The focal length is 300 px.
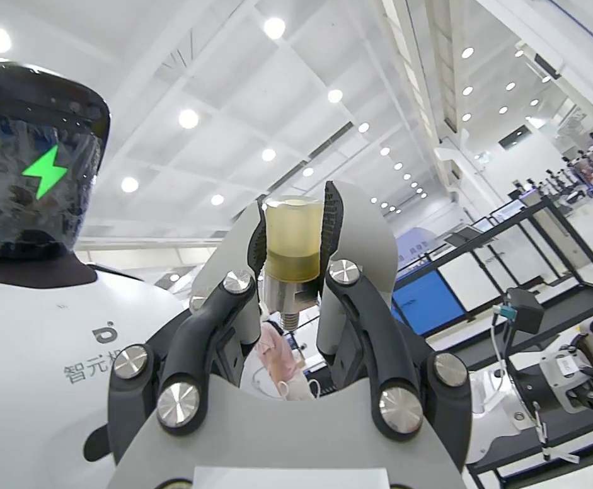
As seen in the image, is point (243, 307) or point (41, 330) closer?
point (243, 307)

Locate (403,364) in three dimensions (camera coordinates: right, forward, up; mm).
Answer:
(23, 71, -27)

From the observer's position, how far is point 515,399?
1.323 ft

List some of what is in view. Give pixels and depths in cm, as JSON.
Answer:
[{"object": "ceiling", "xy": [166, 1], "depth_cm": 256.6}]

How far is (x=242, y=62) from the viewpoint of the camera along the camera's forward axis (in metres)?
3.351

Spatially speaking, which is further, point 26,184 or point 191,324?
point 26,184

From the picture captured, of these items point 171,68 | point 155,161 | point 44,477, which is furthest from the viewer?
point 155,161

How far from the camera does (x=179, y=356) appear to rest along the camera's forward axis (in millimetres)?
73

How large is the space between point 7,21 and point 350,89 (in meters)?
3.978

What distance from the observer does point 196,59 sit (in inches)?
120.10

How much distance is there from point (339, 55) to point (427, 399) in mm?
4637

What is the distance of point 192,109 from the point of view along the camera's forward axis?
357.5 cm

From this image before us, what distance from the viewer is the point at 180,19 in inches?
101.80

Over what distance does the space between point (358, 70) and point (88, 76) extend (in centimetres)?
342.2

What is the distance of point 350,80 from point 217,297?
5006mm

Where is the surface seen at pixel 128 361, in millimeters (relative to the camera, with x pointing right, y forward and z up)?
(-42, 77, -28)

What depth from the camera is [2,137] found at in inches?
11.70

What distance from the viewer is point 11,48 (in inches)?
91.42
